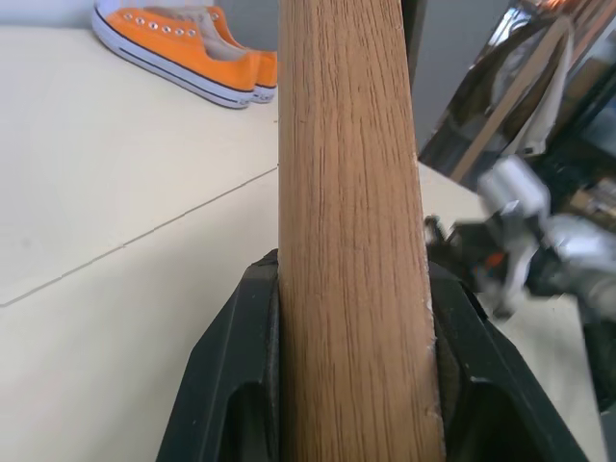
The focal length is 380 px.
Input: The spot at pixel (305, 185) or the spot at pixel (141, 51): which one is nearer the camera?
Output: spot at pixel (305, 185)
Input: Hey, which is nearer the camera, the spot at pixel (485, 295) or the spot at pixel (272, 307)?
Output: spot at pixel (272, 307)
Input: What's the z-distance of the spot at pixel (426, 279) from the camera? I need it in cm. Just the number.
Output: 7.2
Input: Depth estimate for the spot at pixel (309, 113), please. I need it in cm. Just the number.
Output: 8.5
